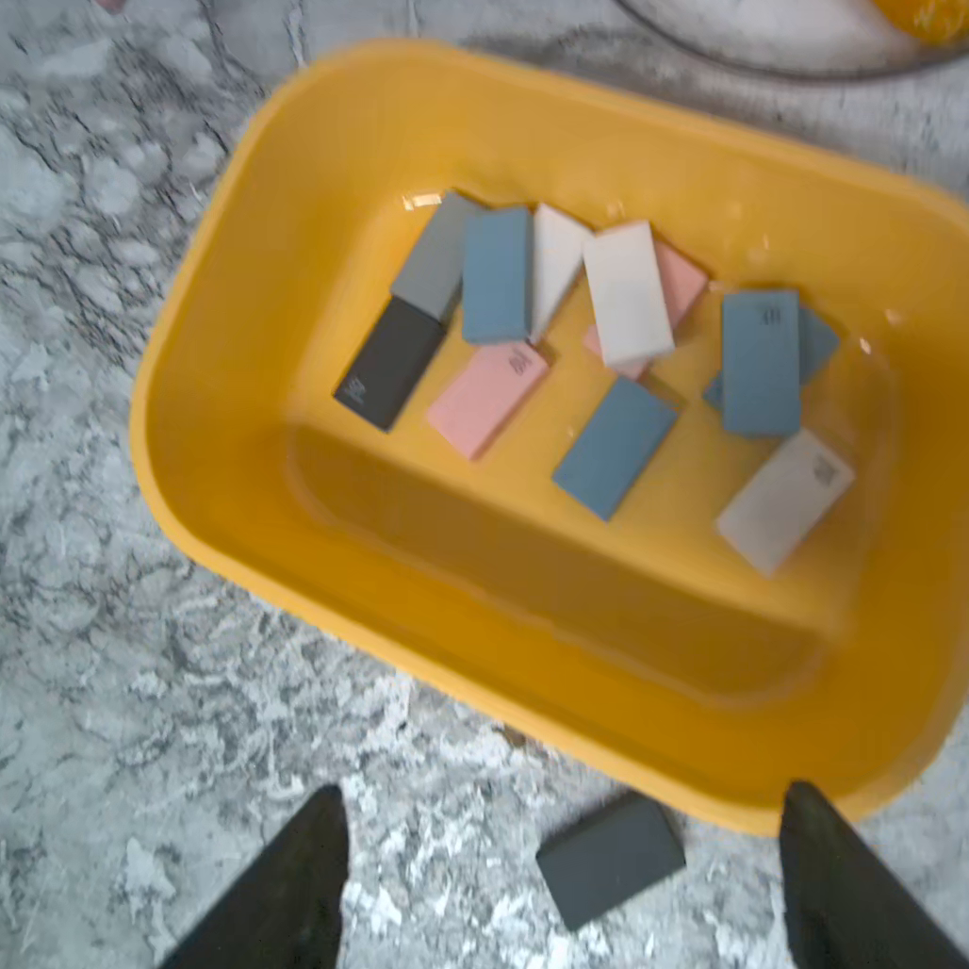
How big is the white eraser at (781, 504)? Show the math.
Physical size ≈ 4.4 cm
Opposite edges: (739, 552), (830, 450)
Size in pixels = √((830 − 739)² + (552 − 450)²) = 137 px
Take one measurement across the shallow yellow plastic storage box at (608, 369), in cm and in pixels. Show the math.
Physical size ≈ 16.6 cm
Opposite edges: (491, 713), (696, 114)
Size in pixels = √((696 − 491)² + (713 − 114)²) = 633 px
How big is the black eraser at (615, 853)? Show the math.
Physical size ≈ 4.5 cm
Opposite edges: (549, 891), (670, 823)
Size in pixels = √((670 − 549)² + (891 − 823)²) = 139 px
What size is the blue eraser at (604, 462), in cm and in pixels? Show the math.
Physical size ≈ 4.4 cm
Opposite edges: (579, 501), (650, 393)
Size in pixels = √((650 − 579)² + (501 − 393)²) = 129 px
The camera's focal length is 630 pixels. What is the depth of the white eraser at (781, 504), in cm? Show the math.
Depth = focal length × physical size ÷ size in pixels = 630 × 4.4 ÷ 137 = 20.2 cm
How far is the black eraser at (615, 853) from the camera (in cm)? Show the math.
Depth = focal length × physical size ÷ size in pixels = 630 × 4.5 ÷ 139 = 20.4 cm
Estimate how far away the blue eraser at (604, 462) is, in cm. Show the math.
Depth = focal length × physical size ÷ size in pixels = 630 × 4.4 ÷ 129 = 21.5 cm
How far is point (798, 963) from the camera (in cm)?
9.0
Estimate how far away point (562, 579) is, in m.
0.230
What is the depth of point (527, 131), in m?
0.214
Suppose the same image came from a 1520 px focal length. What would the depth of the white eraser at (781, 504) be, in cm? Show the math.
Depth = focal length × physical size ÷ size in pixels = 1520 × 4.4 ÷ 137 = 48.8 cm
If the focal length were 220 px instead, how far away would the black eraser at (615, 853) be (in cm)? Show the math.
Depth = focal length × physical size ÷ size in pixels = 220 × 4.5 ÷ 139 = 7.1 cm
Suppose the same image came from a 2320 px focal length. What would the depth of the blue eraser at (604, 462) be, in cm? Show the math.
Depth = focal length × physical size ÷ size in pixels = 2320 × 4.4 ÷ 129 = 79.1 cm
